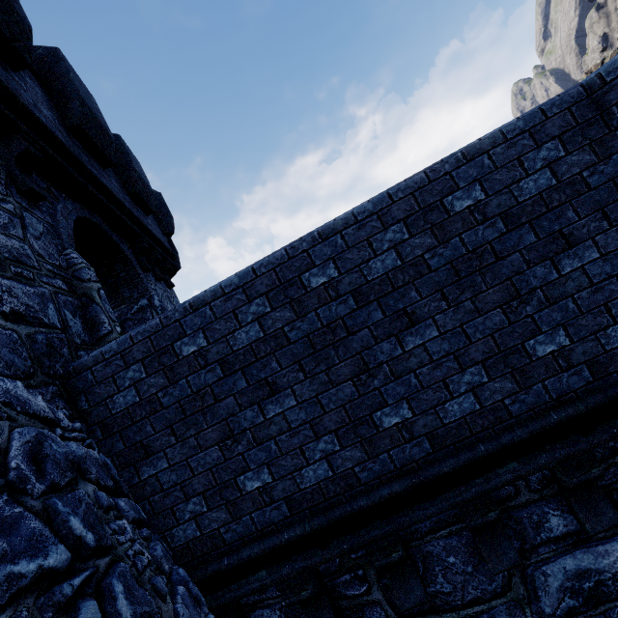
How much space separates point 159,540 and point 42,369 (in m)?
2.03

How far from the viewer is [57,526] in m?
1.80

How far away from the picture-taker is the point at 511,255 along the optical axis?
281 centimetres

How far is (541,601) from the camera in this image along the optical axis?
3.17 metres

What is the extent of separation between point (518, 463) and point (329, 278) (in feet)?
8.09

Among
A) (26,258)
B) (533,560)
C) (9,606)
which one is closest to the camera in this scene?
(9,606)

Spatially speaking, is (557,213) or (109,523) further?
(557,213)

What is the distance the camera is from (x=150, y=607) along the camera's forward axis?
190cm

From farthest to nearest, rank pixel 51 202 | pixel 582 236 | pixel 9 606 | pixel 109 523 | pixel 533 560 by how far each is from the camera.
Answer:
pixel 51 202 → pixel 533 560 → pixel 582 236 → pixel 109 523 → pixel 9 606

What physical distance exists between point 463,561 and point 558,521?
3.43ft

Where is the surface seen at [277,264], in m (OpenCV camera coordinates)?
(-0.31, -0.45, 3.10)

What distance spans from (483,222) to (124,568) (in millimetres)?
3760

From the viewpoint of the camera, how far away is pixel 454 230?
288 centimetres

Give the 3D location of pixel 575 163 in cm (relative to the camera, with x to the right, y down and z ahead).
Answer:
(238, -130, 276)

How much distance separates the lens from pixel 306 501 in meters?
3.01

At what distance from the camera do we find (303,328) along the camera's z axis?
10.0 feet

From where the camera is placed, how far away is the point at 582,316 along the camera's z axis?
273 cm

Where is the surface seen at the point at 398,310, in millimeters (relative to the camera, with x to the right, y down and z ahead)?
(849, 14, 2936)

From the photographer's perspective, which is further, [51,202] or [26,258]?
[51,202]

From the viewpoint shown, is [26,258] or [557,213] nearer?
[557,213]

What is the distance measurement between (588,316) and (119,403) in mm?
4615

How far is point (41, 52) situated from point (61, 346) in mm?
6548

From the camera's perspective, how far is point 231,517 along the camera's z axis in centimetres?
311
